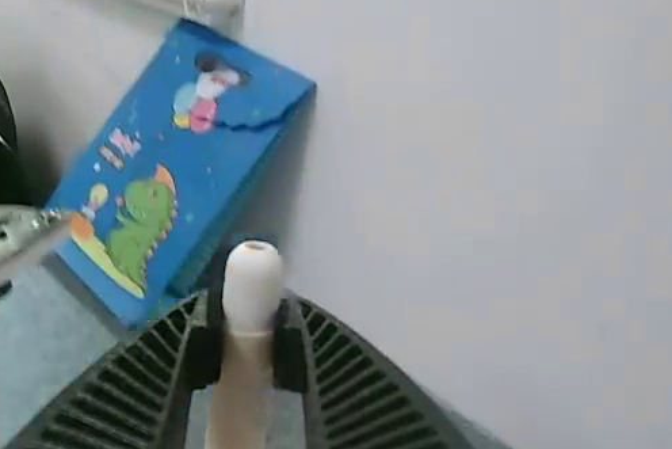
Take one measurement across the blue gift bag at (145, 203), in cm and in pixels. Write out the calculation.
Real size ≈ 27.8 cm
Edge pixels: (92, 290), (243, 47)
Size in pixels = √((243 − 92)² + (290 − 47)²) = 286 px
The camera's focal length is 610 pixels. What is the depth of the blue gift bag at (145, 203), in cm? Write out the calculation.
Distance from the camera = focal length × real size / size in pixels = 610 × 27.8 / 286 = 59.3 cm
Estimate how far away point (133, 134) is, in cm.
64.5
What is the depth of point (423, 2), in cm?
47.1
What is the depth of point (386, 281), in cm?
53.0
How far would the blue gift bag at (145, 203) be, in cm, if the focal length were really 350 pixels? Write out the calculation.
Distance from the camera = focal length × real size / size in pixels = 350 × 27.8 / 286 = 34.0 cm
